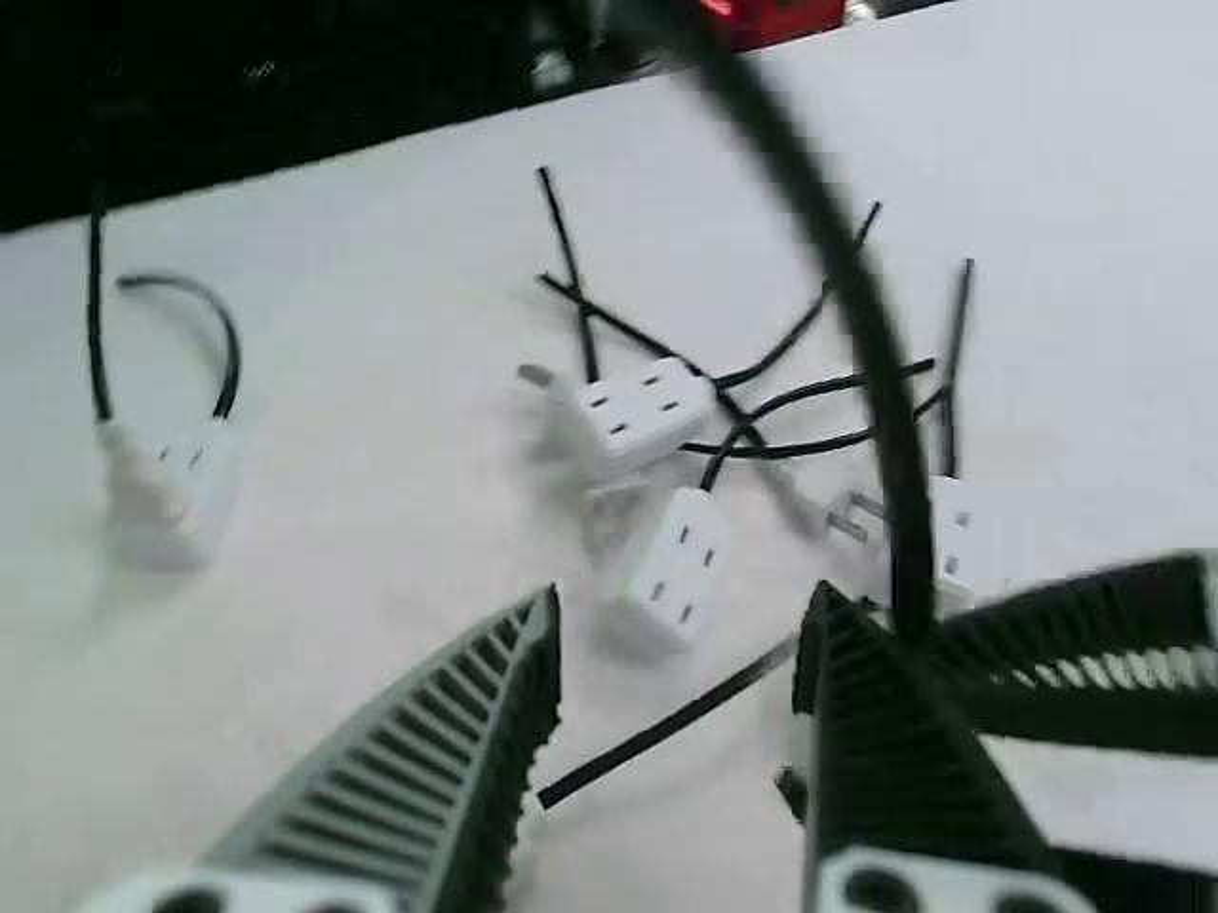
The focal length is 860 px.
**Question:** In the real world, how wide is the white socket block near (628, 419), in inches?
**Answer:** 1.3 in

